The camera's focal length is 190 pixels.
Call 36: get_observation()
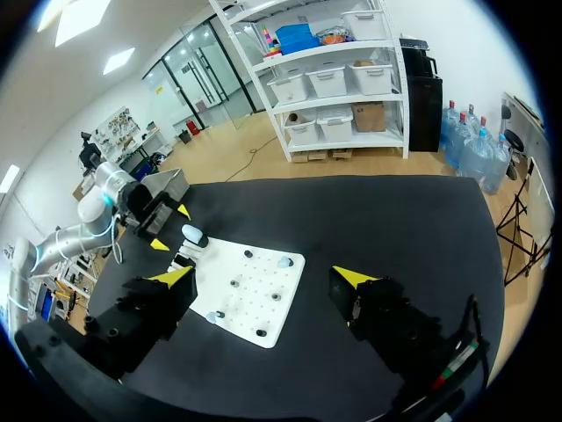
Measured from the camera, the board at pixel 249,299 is 10.6 in away.
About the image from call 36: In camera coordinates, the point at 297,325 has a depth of 8.7 in.
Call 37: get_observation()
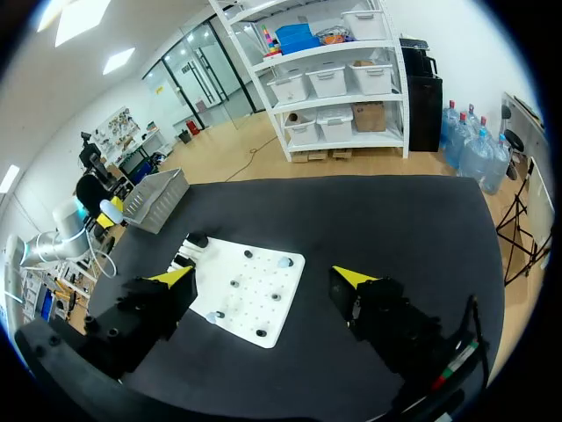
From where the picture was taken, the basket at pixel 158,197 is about 19.8 in away.
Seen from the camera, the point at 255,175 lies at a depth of 74.3 in.
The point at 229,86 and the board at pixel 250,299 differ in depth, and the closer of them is the board at pixel 250,299.
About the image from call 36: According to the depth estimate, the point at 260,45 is 47.7 in from the camera.
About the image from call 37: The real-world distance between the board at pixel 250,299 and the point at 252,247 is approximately 4.0 in.
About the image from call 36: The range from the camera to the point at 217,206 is 18.9 in.
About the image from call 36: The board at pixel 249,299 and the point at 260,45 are 72.9 in apart.
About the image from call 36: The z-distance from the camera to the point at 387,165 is 51.0 in.
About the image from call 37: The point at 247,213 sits 16.3 in from the camera.
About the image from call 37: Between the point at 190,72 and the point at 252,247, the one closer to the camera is the point at 252,247.
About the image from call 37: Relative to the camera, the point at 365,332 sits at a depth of 2.3 in.
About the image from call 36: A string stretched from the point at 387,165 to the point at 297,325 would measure 59.4 in.
